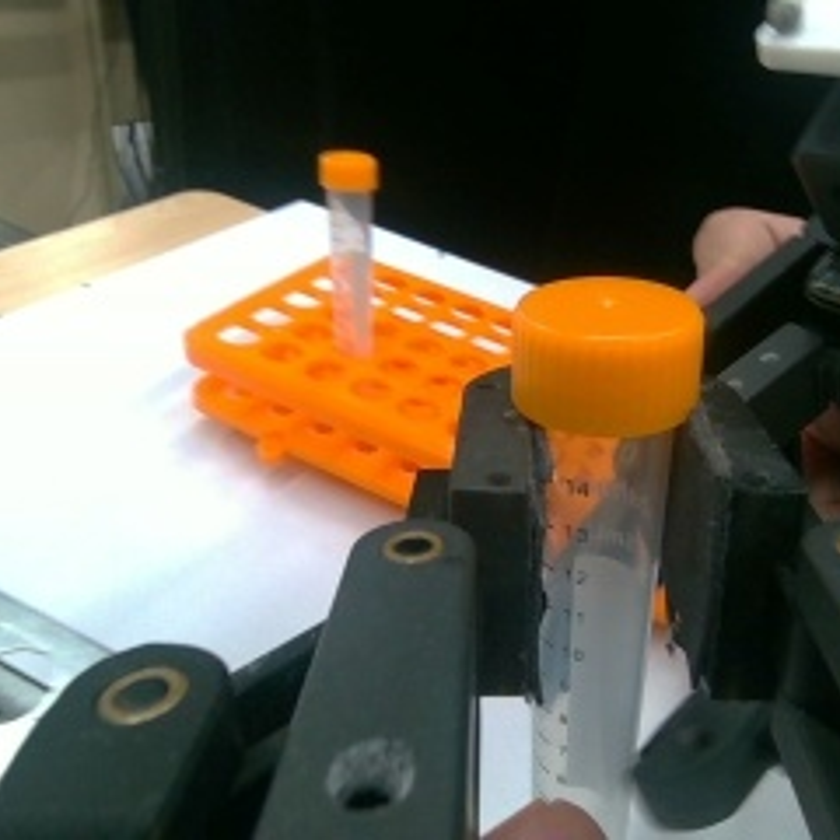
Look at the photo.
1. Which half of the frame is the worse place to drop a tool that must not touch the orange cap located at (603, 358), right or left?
right
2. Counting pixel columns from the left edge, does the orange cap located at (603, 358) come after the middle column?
yes
